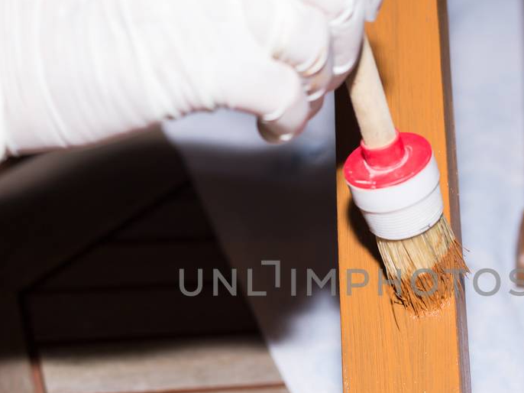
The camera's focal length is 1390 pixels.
[request] From where this photo was taken, how far away is the wooden brush handle at column 370, row 102? (in centimetres) A rough figure will do. Digits only.
[reply] 56
[request] The brush bristle at column 425, row 267 is how far from the camera? (in centimetres) A rough figure will do. Digits only.
[reply] 58
[request] the depth at pixel column 38, row 40? (in centimetres) A rough figure will do. Digits only.
[reply] 54
[request] Report the depth value at the white brush ferrule at column 402, row 205. (in centimetres) A rough figure will do. Digits only.
[reply] 56
